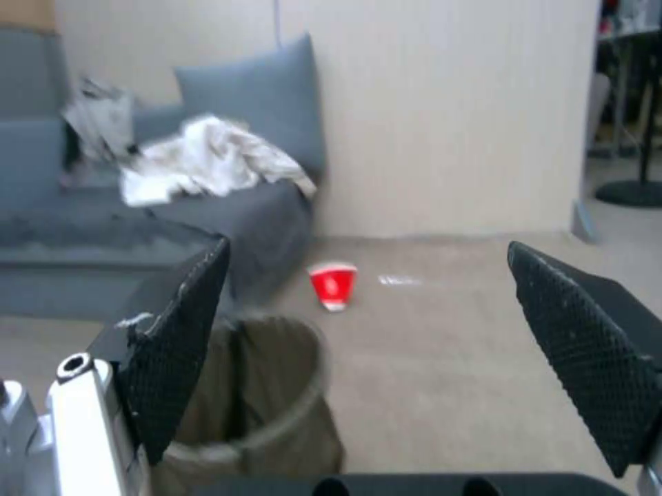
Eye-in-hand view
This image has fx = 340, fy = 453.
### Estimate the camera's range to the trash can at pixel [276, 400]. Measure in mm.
560 mm or so.

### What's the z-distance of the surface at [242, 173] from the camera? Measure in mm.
Maybe 1326 mm.

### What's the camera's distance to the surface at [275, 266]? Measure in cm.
It's about 119.7 cm away.

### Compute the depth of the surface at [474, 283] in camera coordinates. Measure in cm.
Its depth is about 117.1 cm.

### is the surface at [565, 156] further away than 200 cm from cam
no

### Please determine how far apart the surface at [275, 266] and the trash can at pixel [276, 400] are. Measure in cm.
Just about 66.1 cm.

